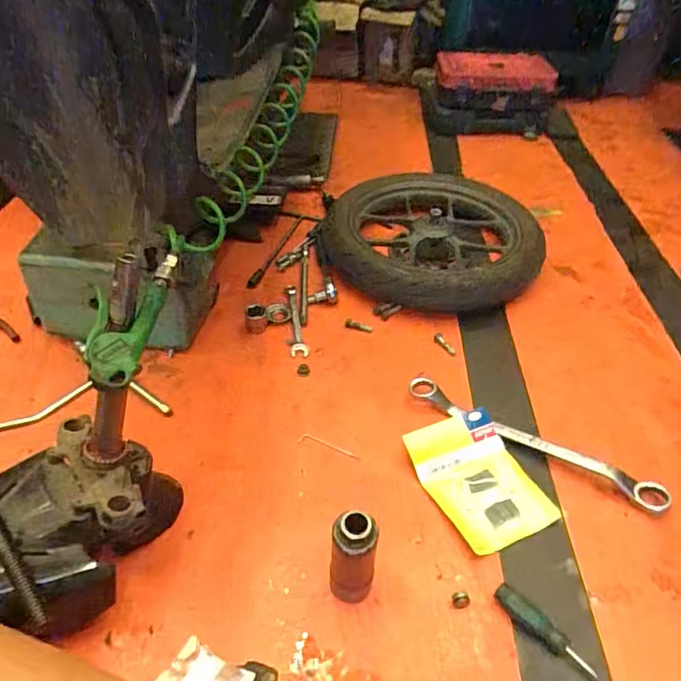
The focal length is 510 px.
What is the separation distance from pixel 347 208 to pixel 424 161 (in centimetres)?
90.6

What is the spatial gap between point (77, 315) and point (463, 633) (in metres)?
0.794

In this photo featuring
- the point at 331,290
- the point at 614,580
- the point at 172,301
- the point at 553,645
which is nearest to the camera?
the point at 553,645

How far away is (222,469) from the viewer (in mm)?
774

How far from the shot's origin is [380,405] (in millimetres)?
854

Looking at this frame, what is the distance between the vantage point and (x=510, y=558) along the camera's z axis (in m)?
0.675

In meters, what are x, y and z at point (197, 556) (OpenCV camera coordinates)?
(-0.190, 0.287, 0.678)

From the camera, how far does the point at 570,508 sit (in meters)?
0.724

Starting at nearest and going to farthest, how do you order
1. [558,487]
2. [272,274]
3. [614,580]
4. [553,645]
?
[553,645] < [614,580] < [558,487] < [272,274]

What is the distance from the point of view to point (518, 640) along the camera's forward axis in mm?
601

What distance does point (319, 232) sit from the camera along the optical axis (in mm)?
1211

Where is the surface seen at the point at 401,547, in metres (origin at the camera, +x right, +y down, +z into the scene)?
(0.081, 0.275, 0.677)

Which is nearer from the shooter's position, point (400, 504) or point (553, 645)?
point (553, 645)

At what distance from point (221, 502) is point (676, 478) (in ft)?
2.280

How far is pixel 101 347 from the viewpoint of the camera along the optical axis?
1.655ft

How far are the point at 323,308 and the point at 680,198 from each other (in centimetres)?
117.7

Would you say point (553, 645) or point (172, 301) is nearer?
point (553, 645)

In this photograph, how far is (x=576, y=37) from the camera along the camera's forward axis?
165.4 cm

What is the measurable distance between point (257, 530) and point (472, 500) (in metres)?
0.305

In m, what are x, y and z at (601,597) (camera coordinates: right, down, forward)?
(0.327, 0.321, 0.638)

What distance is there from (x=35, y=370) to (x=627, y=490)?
1024mm

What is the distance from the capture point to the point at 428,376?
88.8 centimetres

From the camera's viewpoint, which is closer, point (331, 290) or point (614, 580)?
point (614, 580)
